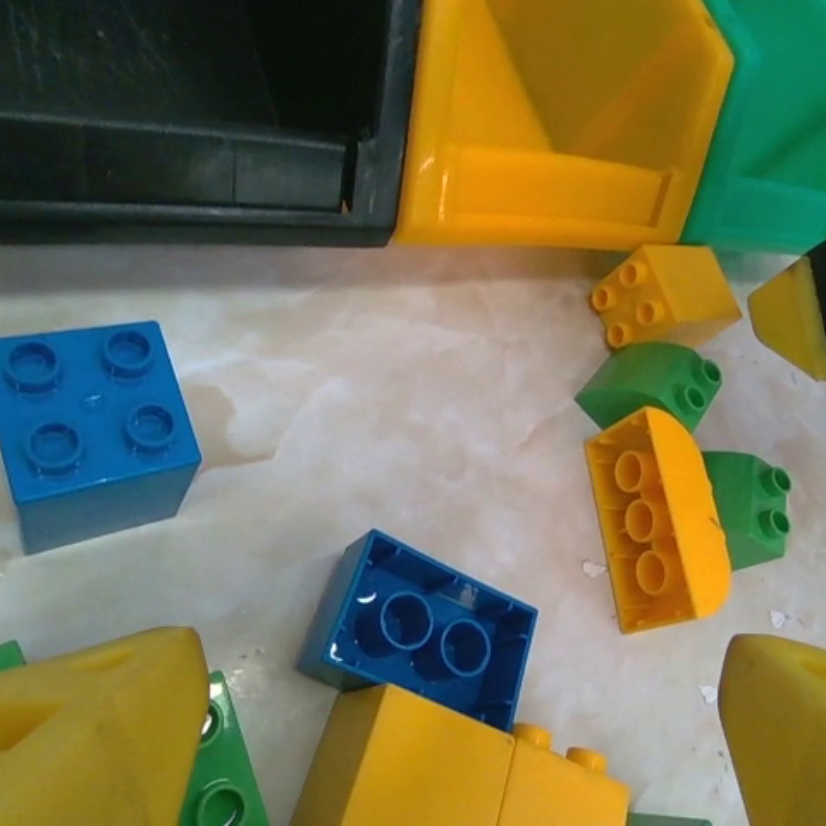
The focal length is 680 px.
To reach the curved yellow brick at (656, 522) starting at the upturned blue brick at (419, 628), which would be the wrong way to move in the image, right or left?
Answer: Left.
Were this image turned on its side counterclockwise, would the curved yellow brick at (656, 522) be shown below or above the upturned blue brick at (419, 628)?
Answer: Above.
